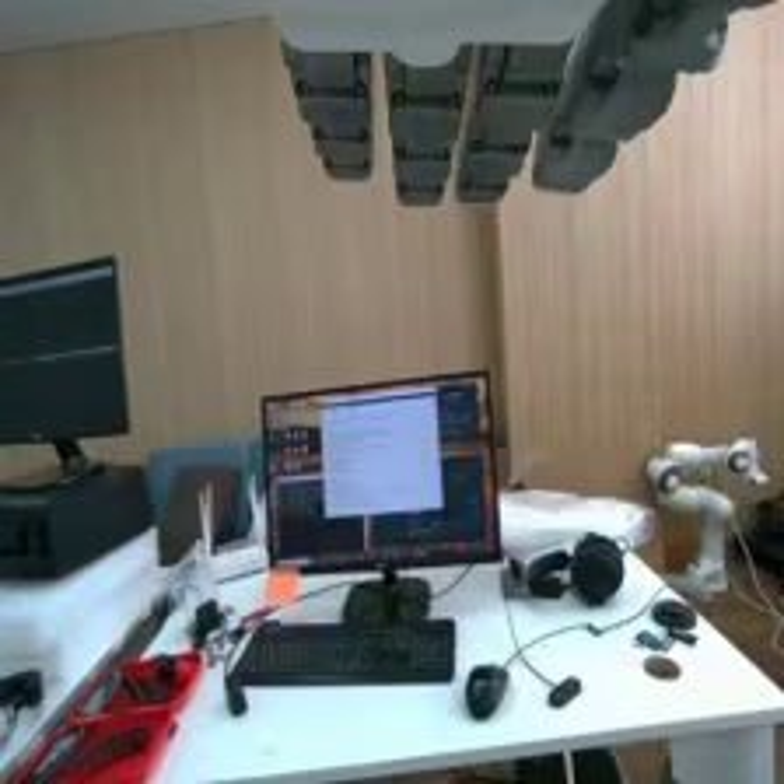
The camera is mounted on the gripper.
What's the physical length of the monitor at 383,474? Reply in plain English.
Estimated 521 mm.
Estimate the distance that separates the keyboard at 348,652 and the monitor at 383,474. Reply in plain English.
Best guess: 296 mm.
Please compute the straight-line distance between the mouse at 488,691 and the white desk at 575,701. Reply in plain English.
approx 146 mm
